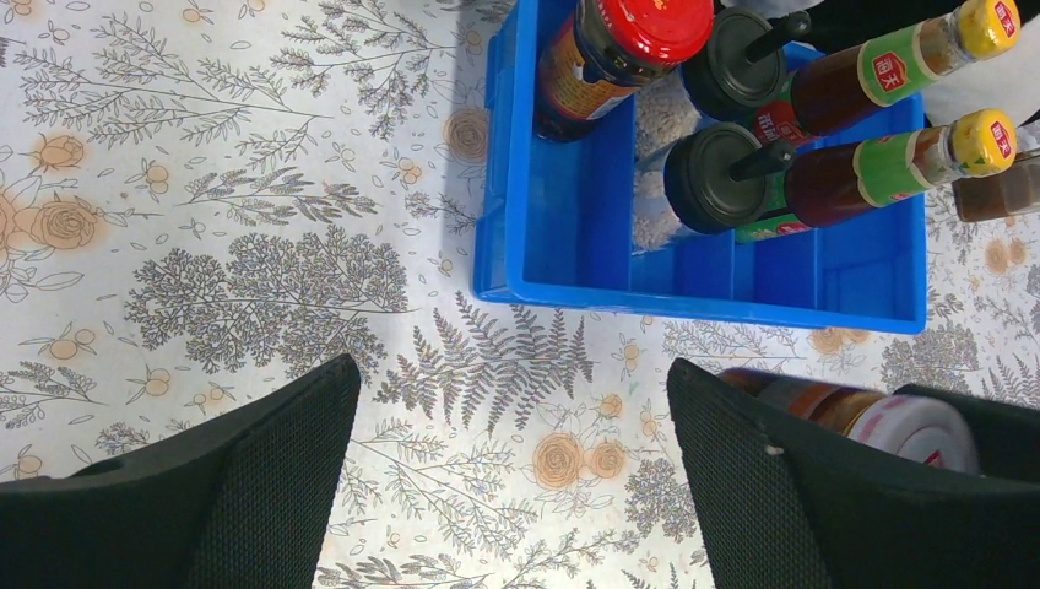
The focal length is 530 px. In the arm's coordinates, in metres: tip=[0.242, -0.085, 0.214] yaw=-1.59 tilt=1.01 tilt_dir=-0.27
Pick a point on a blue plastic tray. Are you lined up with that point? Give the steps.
Blue plastic tray: pixel (835, 276)
Going straight down, the gripper lands at: (402, 355)
Gap right in the picture ≈ 0.376 m
Gap up in the picture ≈ 0.067 m
Picture right, in the arm's axes = (cos(yaw), sin(yaw)) = (cos(-1.59), sin(-1.59)) = (-0.019, -1.000)
Picture up, in the arm's axes = (-sin(yaw), cos(yaw)) = (1.000, -0.019)
Move = gap right · picture right + gap up · picture up = 0.376 · (-0.019, -1.000) + 0.067 · (1.000, -0.019) = (0.060, -0.377) m
New position = tip + move = (0.242, -0.085) + (0.060, -0.377) = (0.302, -0.462) m
Length of the move = √(0.060² + (-0.377)²) = 0.382 m
Lined up (within 0.02 m)? 0.382 ≥ 0.02, so no
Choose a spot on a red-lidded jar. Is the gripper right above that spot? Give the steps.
Red-lidded jar: pixel (622, 42)
Going straight down, the gripper lands at: (402, 355)
Gap right in the picture ≈ 0.081 m
Gap up in the picture ≈ 0.154 m
Picture right, in the arm's axes = (cos(yaw), sin(yaw)) = (cos(-1.59), sin(-1.59)) = (-0.019, -1.000)
Picture up, in the arm's axes = (-sin(yaw), cos(yaw)) = (1.000, -0.019)
Move = gap right · picture right + gap up · picture up = 0.081 · (-0.019, -1.000) + 0.154 · (1.000, -0.019) = (0.152, -0.084) m
New position = tip + move = (0.242, -0.085) + (0.152, -0.084) = (0.394, -0.169) m
Length of the move = √(0.152² + (-0.084)²) = 0.174 m
Lined up (within 0.02 m)? 0.174 ≥ 0.02, so no
